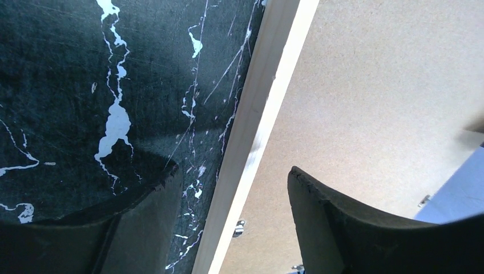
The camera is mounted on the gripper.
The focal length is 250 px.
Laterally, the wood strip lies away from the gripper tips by 2.6 cm to the right.
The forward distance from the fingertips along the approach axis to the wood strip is 3.8 cm.
